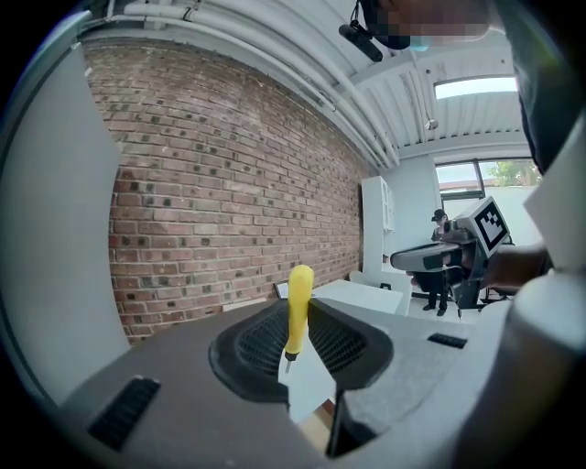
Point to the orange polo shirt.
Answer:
Not in view
I want to know how far the screwdriver is from the camera. [metres] Digits only.
Answer:
0.102
distance from camera to the point at (183, 224) (metres)? Digits only.
Answer:
0.521
